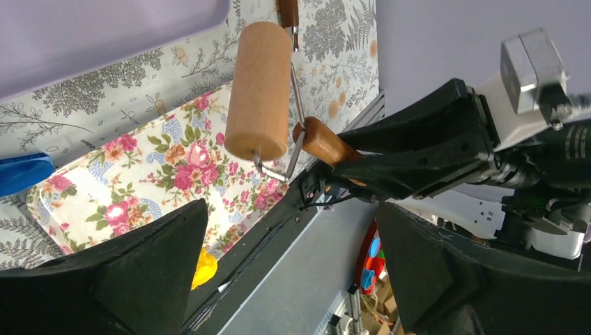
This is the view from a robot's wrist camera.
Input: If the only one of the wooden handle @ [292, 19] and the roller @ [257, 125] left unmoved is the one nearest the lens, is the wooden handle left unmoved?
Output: no
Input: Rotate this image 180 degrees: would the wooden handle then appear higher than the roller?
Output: no
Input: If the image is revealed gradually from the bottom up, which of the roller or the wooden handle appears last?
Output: the wooden handle
